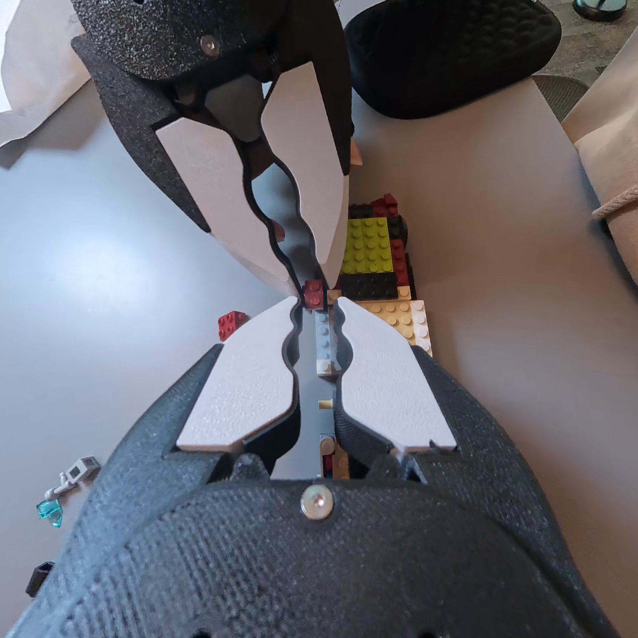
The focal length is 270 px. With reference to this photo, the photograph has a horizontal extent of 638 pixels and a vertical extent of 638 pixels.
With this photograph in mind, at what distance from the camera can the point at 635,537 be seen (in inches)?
5.33

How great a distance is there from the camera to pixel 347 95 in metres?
0.106

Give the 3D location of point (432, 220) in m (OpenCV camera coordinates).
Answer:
(0.083, -0.072, 0.196)

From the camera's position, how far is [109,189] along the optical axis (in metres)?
0.215

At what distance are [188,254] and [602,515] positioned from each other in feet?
0.949

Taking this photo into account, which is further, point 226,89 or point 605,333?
point 605,333

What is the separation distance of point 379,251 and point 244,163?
3.50 inches

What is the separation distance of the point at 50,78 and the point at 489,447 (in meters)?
0.388

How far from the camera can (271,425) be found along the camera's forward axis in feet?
0.222

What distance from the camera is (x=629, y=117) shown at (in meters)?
0.172

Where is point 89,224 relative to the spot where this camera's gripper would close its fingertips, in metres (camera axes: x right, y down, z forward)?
(-0.175, -0.064, 0.061)

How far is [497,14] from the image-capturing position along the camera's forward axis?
23.0 cm

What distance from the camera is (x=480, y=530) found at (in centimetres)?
4.6

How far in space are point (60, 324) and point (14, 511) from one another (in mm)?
109

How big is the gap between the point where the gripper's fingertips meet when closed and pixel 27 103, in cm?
28.6

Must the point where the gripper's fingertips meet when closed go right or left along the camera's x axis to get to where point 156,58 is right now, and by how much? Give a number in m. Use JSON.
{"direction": "left", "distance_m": 0.056}

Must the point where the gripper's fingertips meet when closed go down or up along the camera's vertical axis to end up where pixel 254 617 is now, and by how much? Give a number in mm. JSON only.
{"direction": "down", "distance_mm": 51}

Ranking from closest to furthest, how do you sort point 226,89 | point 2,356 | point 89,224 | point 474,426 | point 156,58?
point 474,426
point 156,58
point 226,89
point 2,356
point 89,224

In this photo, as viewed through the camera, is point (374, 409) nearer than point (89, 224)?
Yes

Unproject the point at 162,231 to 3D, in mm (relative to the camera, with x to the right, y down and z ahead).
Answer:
(-118, -66, 201)

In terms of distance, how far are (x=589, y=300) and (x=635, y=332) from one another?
0.030 meters

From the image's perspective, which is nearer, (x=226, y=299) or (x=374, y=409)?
(x=374, y=409)

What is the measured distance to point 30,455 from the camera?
0.157 metres

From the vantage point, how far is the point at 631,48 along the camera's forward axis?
20.1 centimetres

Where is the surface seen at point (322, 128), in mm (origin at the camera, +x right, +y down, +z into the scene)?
(1, -78, 109)

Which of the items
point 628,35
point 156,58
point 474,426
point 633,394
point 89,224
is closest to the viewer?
point 474,426

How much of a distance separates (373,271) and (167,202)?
0.171 metres
